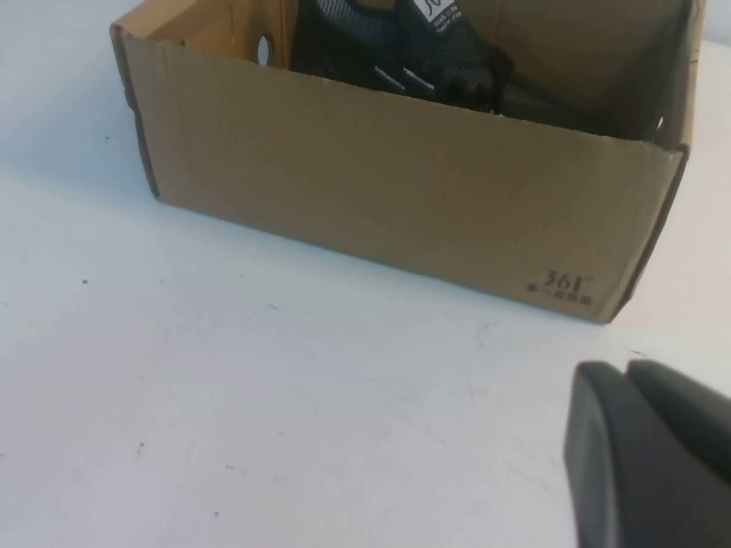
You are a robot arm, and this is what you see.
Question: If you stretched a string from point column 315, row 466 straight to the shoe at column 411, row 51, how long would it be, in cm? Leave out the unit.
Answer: 29.4

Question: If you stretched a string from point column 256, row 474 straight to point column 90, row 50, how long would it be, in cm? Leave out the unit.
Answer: 47.6

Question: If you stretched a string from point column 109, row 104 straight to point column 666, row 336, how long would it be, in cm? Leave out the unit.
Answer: 45.7

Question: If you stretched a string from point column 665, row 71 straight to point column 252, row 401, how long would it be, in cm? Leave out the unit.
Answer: 35.0

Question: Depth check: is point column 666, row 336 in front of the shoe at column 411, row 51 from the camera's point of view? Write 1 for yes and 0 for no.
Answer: 1

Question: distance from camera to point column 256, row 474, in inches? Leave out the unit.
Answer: 13.1

